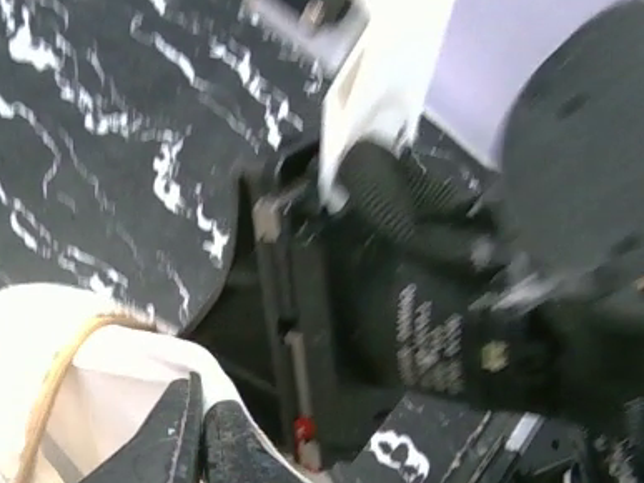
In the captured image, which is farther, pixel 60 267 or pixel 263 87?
pixel 263 87

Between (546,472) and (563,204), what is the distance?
0.37m

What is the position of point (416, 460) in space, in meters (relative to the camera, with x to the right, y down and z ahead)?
(0.059, 0.139, 0.460)

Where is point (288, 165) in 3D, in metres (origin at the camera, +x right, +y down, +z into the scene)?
(-0.010, -0.021, 0.204)

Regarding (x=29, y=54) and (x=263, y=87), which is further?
(x=263, y=87)

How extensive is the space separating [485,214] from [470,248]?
1.2 centimetres

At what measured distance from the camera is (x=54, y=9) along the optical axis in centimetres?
54.1

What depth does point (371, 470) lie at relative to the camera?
44.3 cm

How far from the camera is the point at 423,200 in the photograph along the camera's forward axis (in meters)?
0.20

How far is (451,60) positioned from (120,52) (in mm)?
284

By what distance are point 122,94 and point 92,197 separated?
0.318ft

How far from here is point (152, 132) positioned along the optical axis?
0.51 m

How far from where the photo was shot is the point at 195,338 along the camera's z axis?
0.831ft

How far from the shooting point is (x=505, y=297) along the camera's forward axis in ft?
0.61

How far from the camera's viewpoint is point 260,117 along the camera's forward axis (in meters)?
0.56

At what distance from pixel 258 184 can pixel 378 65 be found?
0.143 feet

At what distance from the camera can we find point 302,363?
0.21 meters

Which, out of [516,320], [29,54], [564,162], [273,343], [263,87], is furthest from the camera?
[263,87]

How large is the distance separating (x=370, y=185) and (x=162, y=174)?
0.33 metres

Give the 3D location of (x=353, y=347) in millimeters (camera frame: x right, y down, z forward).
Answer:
(9, 31, 209)

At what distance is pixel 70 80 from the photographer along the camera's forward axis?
0.51 metres

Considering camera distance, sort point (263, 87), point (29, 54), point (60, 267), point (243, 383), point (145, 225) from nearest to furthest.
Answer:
point (243, 383)
point (60, 267)
point (145, 225)
point (29, 54)
point (263, 87)

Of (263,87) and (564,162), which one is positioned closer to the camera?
(564,162)
